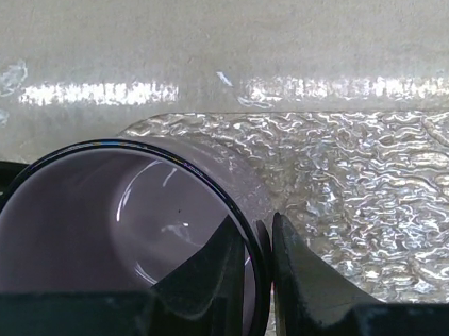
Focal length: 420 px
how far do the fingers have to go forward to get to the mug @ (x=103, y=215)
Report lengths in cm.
1.2 cm
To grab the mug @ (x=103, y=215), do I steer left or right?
left
